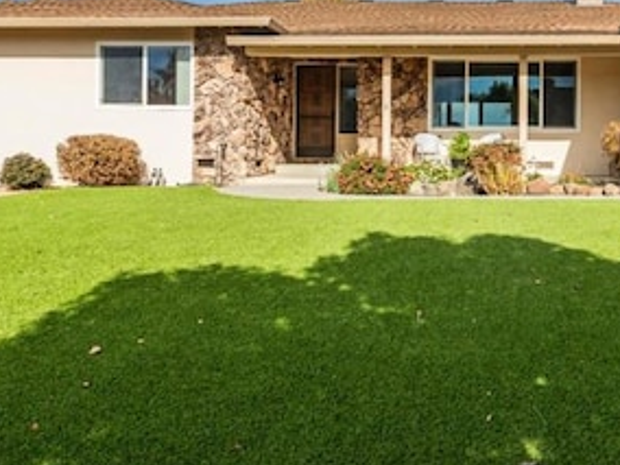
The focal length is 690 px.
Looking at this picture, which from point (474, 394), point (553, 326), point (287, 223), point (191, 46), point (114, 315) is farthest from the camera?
point (191, 46)

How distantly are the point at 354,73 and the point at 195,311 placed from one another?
11.8 m

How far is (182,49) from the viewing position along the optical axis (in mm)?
13744

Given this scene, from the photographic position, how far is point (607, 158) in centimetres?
1294

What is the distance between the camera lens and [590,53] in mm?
13380

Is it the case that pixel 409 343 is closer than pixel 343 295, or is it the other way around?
pixel 409 343

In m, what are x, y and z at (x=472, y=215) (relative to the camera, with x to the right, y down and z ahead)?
(2.00, -0.21, 8.30)

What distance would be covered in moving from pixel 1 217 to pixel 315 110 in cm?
832

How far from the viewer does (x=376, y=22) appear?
50.6 feet

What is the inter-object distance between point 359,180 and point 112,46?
599 cm

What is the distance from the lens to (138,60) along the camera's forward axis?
14.1 metres

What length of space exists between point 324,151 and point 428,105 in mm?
2958

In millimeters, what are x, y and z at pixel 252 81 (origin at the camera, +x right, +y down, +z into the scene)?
(-1117, -3100, 14409)

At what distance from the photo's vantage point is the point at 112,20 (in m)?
13.5

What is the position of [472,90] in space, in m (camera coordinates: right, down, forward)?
(3.50, -3.05, 14.38)

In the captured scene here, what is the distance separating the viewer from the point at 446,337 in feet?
14.3

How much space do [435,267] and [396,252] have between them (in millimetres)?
661

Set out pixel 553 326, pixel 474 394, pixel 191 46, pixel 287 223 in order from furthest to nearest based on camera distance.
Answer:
pixel 191 46 > pixel 287 223 > pixel 553 326 > pixel 474 394

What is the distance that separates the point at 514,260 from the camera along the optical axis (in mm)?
5875

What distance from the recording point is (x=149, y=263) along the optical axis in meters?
6.50

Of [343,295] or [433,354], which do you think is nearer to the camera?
[433,354]

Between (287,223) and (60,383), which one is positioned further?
(287,223)

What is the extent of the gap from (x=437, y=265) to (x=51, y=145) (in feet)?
35.6
